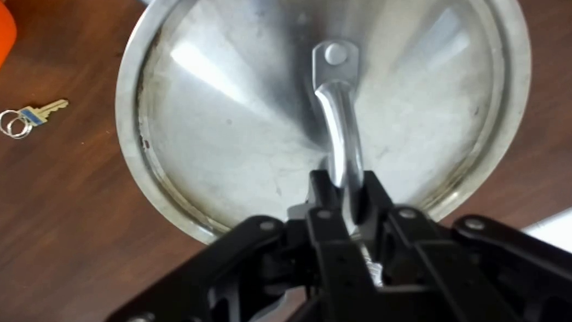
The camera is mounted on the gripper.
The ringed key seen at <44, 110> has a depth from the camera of 358mm.
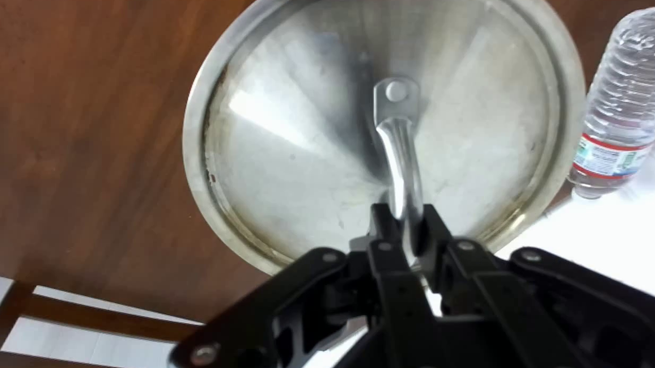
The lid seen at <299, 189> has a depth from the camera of 197mm.
